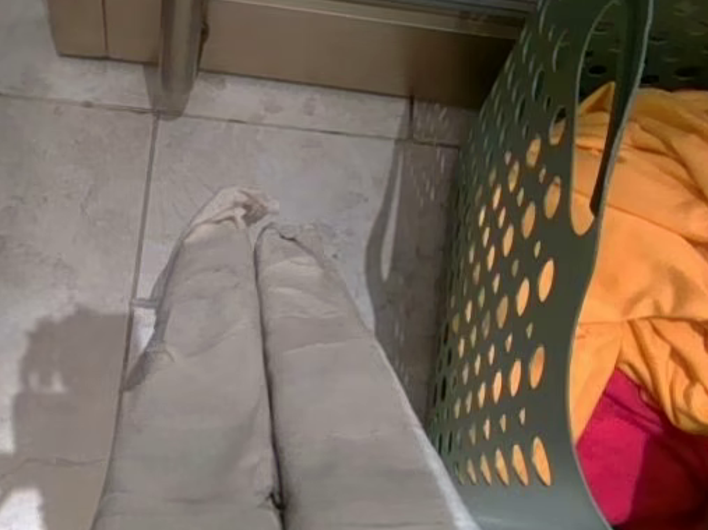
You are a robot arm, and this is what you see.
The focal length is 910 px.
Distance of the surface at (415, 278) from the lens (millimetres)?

Maybe 735 mm.

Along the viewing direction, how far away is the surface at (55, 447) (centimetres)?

The camera is 66.5 cm from the surface at (55, 447).

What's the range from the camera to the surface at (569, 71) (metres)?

Estimated at 0.460 m.

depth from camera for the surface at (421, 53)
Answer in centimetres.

Depth: 69.8 cm.

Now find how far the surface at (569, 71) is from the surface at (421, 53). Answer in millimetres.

Around 252 mm, point to point.

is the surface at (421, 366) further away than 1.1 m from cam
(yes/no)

no

